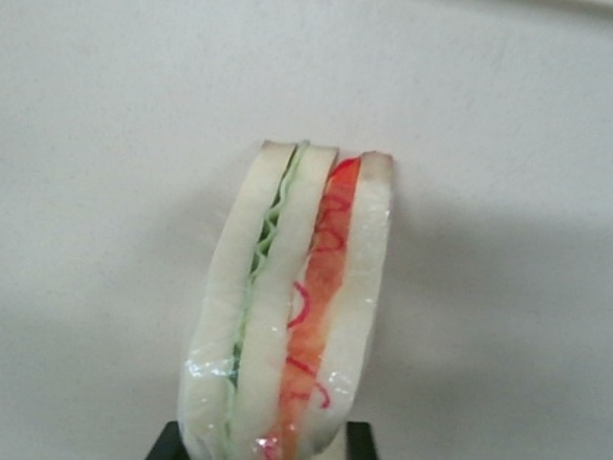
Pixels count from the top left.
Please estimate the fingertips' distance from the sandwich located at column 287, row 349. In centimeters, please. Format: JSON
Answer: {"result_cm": 3.7}
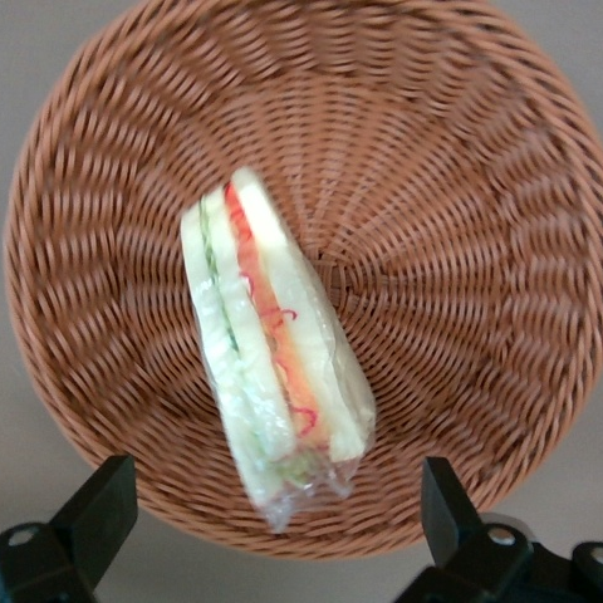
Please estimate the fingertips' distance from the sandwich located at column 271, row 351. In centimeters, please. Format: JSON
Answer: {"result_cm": 4.5}
